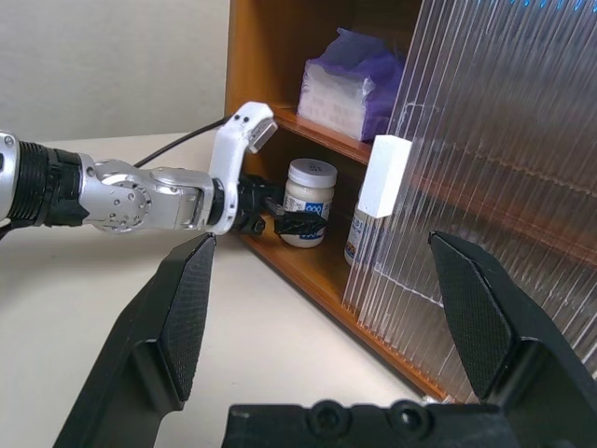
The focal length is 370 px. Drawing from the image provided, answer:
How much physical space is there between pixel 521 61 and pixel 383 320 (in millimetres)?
201

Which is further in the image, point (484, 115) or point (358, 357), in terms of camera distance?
point (358, 357)

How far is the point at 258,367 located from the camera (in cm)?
28.9

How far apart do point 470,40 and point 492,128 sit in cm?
5.1

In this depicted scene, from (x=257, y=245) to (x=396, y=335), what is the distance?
182 millimetres

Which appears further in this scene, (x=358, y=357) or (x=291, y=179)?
(x=291, y=179)

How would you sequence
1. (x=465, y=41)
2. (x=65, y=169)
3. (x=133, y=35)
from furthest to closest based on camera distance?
(x=133, y=35)
(x=65, y=169)
(x=465, y=41)

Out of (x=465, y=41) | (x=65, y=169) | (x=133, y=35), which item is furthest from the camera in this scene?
(x=133, y=35)

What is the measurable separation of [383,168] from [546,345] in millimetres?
191

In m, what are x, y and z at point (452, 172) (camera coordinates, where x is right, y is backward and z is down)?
(0.101, -0.232, -0.032)

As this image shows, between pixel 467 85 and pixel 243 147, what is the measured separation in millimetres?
192

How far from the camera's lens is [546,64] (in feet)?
0.610

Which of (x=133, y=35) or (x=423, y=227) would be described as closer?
(x=423, y=227)

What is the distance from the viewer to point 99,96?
90.5 centimetres

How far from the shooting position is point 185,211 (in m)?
0.323

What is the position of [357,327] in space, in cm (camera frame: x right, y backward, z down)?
(5.5, -31.3, 8.9)

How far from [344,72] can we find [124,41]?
78.2cm

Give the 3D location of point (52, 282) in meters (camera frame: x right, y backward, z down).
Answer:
(-0.222, -0.336, 0.055)

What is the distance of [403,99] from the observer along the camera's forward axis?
245mm

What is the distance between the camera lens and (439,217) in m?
0.245

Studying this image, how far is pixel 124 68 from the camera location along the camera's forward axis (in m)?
0.904

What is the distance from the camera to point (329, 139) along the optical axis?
12.58 inches

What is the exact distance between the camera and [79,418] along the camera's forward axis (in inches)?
2.27
